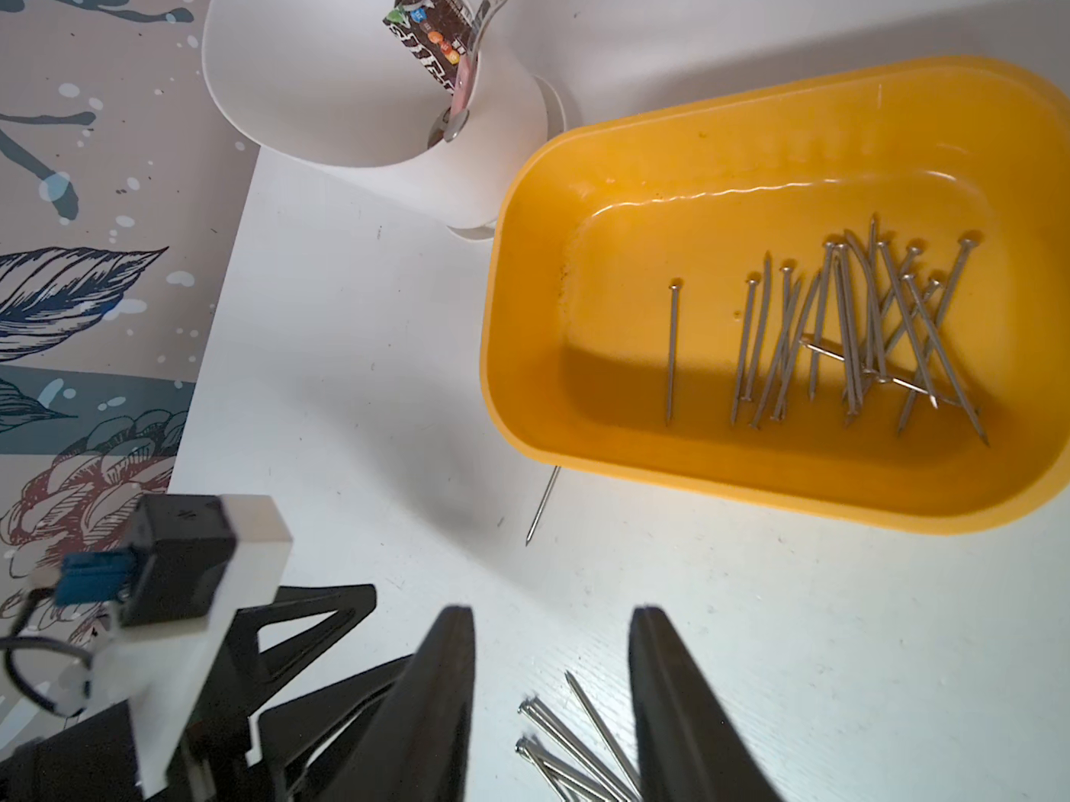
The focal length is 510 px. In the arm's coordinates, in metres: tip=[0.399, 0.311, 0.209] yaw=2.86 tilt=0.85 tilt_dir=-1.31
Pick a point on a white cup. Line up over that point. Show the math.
White cup: at (329, 45)
Spot straight below the gripper: (744, 532)
Error right in the picture ~ -0.184 m
Error up in the picture ~ 0.248 m
Picture right, in the arm's axes = (cos(yaw), sin(yaw)) = (cos(2.86), sin(2.86)) = (-0.961, 0.278)
Picture up, in the arm's axes = (-sin(yaw), cos(yaw)) = (-0.278, -0.961)
Move = error right * picture right + error up * picture up = -0.184 * (-0.961, 0.278) + 0.248 * (-0.278, -0.961) = (0.108, -0.289) m
New position = tip + move = (0.399, 0.311) + (0.108, -0.289) = (0.507, 0.022) m
Length of the move = sqrt(0.108**2 + (-0.289)**2) = 0.309 m
Lined up before moving (within 0.02 m)? 0.309 >= 0.02, so no
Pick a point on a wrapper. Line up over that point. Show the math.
Wrapper: at (434, 38)
Spot straight below the gripper: (744, 532)
Error right in the picture ~ -0.130 m
Error up in the picture ~ 0.250 m
Picture right, in the arm's axes = (cos(yaw), sin(yaw)) = (cos(2.86), sin(2.86)) = (-0.961, 0.278)
Picture up, in the arm's axes = (-sin(yaw), cos(yaw)) = (-0.278, -0.961)
Move = error right * picture right + error up * picture up = -0.130 * (-0.961, 0.278) + 0.250 * (-0.278, -0.961) = (0.055, -0.276) m
New position = tip + move = (0.399, 0.311) + (0.055, -0.276) = (0.454, 0.035) m
Length of the move = sqrt(0.055**2 + (-0.276)**2) = 0.281 m
Lined up before moving (within 0.02 m)? 0.281 >= 0.02, so no
